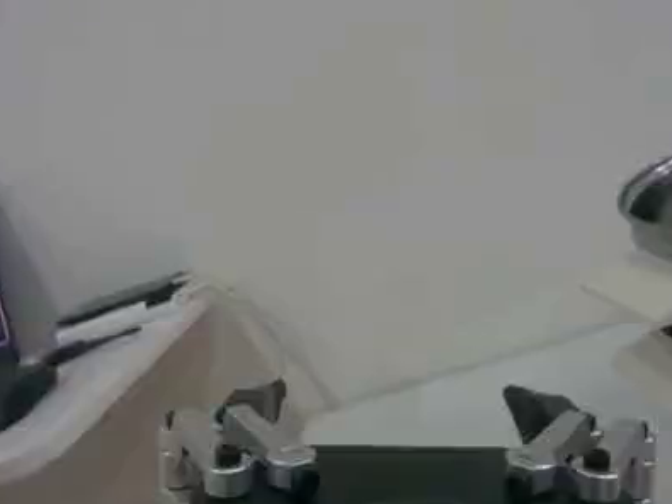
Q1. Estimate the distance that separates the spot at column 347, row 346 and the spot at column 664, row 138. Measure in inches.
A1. 17.8 inches

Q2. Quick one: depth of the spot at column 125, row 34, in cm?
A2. 69.3 centimetres

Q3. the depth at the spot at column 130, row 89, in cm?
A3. 70.9 centimetres

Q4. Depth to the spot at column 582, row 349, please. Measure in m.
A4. 0.636 metres

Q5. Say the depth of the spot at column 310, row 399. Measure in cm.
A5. 77.1 centimetres

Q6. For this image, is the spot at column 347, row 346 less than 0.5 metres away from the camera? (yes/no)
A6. no

